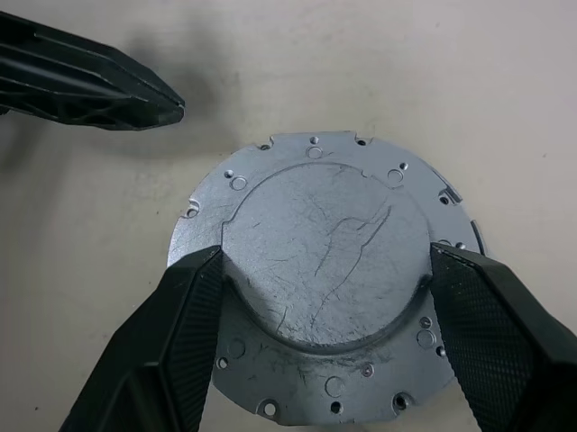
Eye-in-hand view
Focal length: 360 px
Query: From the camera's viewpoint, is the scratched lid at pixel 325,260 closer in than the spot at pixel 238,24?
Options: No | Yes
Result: Yes
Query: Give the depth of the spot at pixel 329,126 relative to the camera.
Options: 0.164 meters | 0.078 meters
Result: 0.164 meters
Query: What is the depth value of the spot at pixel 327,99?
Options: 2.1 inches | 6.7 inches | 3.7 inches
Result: 6.7 inches
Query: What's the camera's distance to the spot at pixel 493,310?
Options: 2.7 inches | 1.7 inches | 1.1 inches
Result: 2.7 inches
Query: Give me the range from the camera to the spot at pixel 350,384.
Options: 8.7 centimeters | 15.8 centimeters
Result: 8.7 centimeters
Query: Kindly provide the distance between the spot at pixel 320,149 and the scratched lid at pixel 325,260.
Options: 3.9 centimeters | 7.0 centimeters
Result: 3.9 centimeters
